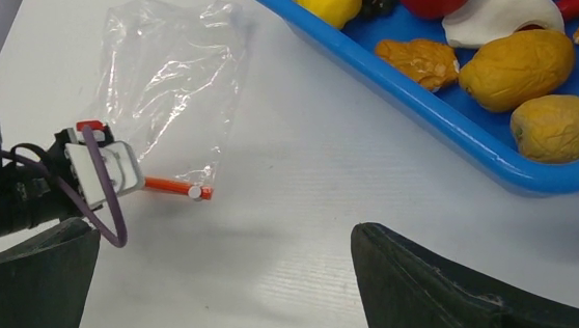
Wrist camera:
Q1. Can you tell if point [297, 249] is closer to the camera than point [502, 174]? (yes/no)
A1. No.

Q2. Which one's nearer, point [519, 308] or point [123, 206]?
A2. Point [519, 308] is the nearer one.

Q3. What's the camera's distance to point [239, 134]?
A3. It's 0.529 m away.

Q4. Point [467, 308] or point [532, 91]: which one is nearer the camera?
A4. The closer one is point [467, 308].

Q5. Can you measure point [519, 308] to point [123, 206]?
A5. Best guess: 0.531 m.

